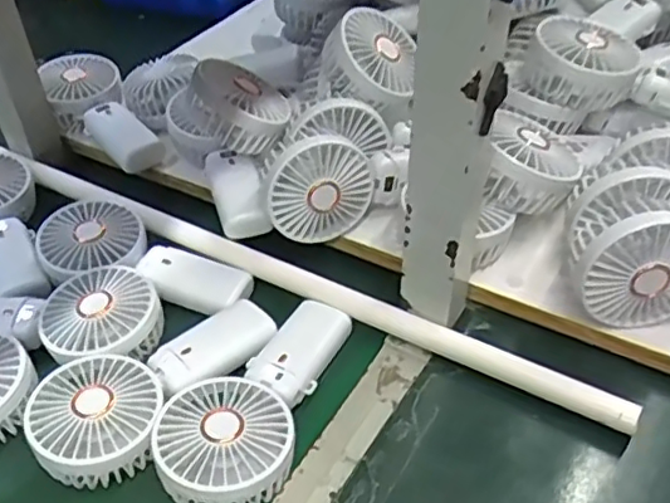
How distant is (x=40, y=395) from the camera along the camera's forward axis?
1.490 feet

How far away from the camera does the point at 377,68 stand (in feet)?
1.944

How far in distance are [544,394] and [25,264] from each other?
1.376 feet

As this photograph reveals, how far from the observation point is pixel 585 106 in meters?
0.601

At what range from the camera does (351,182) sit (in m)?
0.562

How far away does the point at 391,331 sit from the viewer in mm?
524

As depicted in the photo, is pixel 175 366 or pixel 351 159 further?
pixel 351 159

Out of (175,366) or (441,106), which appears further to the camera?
(175,366)

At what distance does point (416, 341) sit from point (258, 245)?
0.151 metres

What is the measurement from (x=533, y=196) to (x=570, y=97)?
0.119 m

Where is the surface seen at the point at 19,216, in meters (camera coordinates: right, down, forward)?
(-0.286, -0.031, 0.625)

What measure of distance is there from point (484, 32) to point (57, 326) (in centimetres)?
35.4

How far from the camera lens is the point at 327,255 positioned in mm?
588

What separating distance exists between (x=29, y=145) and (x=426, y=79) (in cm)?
44.4

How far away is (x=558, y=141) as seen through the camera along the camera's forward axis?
1.815ft

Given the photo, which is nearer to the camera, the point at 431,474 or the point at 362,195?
the point at 431,474

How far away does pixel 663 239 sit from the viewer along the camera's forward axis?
1.576ft

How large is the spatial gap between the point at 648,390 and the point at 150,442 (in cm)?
34.2

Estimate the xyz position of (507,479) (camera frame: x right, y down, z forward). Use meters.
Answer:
(0.109, 0.145, 0.446)

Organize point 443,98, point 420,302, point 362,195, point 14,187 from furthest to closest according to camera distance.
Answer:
point 14,187 → point 362,195 → point 420,302 → point 443,98

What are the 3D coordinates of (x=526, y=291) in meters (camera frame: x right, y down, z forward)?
(0.141, 0.030, 0.529)

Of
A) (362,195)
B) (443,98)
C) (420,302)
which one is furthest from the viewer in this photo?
(362,195)

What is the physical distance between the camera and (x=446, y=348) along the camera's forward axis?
0.506 metres
